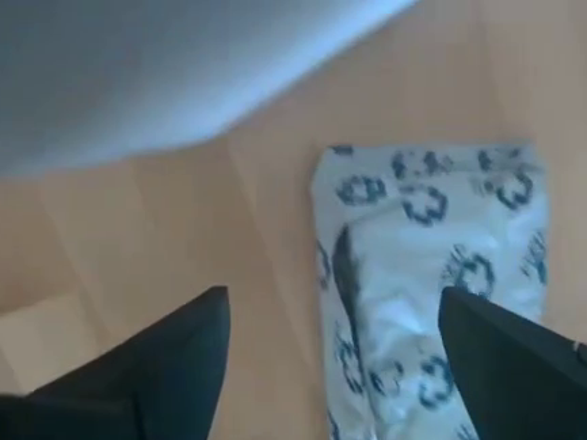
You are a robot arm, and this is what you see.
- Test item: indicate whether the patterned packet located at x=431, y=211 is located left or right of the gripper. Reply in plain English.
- Confirmed: right.
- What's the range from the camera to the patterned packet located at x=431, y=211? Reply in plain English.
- Somewhere near 7.3 inches.
